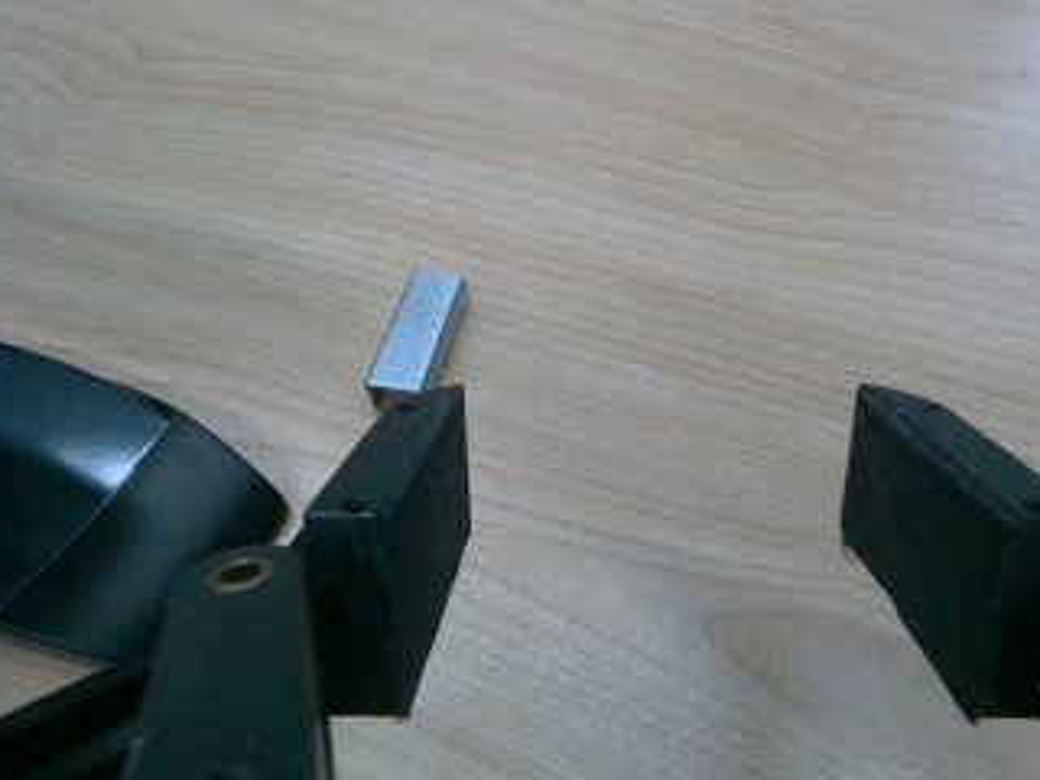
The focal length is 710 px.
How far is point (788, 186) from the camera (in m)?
0.206
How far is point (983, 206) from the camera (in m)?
0.203
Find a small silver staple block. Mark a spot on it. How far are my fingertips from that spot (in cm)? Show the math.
Where the fingertips would meet: pixel (652, 431), depth ≈ 11.2 cm
Small silver staple block: pixel (414, 352), depth ≈ 15.6 cm
Forward = object depth - fingertip depth = 15.6 - 11.2 = 4.4 cm
Right of the fingertips ≈ -4.9 cm
Down from the fingertips ≈ -1.5 cm
Total distance = √(forward² + right² + down²) = √(4.4² + (-4.9)² + (-1.5)²) = 6.8 cm
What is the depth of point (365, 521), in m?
0.067
